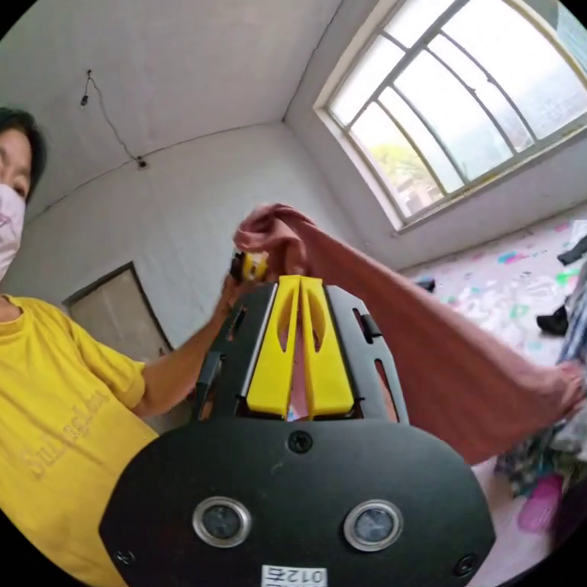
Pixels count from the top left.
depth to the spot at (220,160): 1.88 meters
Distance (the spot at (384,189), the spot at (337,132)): 0.75 meters
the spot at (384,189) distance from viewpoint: 1.75 meters
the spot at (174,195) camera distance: 1.76 meters
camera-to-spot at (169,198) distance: 1.75 meters
